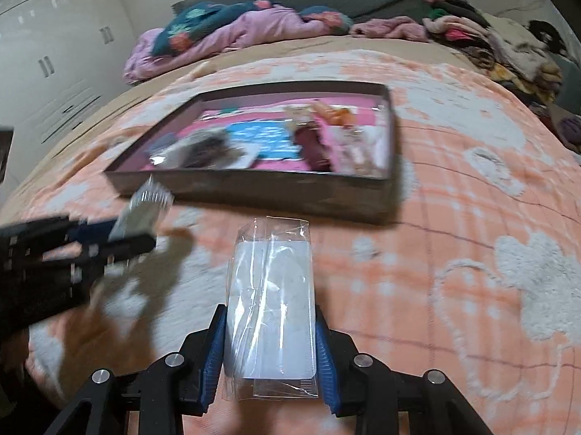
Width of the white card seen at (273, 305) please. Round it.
4 cm
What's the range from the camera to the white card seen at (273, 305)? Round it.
11 cm
